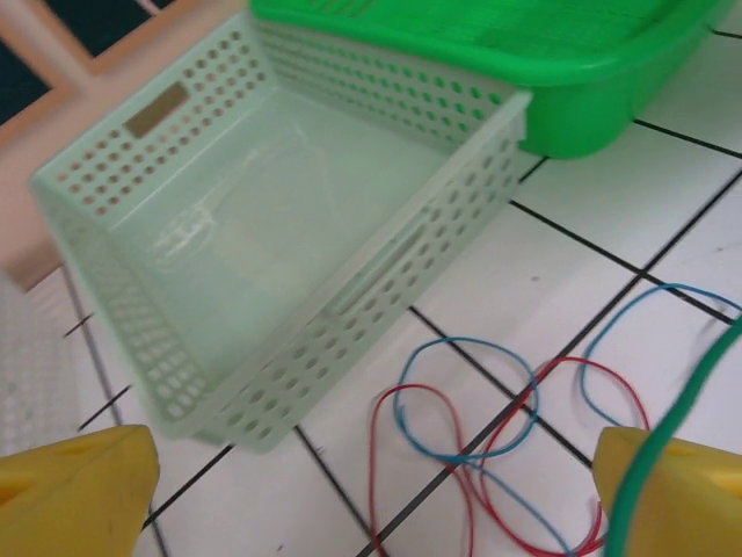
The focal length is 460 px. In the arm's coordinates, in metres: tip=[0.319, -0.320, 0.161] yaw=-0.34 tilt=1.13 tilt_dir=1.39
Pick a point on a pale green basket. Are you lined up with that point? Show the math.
Pale green basket: at (232, 244)
Where the gripper would land if lowered straight down: (475, 542)
Offset right in the image ≈ -0.168 m
Offset up in the image ≈ 0.219 m
Image right, in the arm's axes = (cos(yaw), sin(yaw)) = (cos(-0.34), sin(-0.34)) = (0.943, -0.333)
Image up, in the arm's axes = (-sin(yaw), cos(yaw)) = (0.333, 0.943)
Move = offset right × image right + offset up × image up = -0.168 × (0.943, -0.333) + 0.219 × (0.333, 0.943) = (-0.085, 0.262) m
Goal = tip + move = (0.319, -0.320) + (-0.085, 0.262) = (0.234, -0.058) m
Distance to move = √((-0.085)² + 0.262²) = 0.275 m
Lined up (within 0.02 m)? 0.275 ≥ 0.02, so no
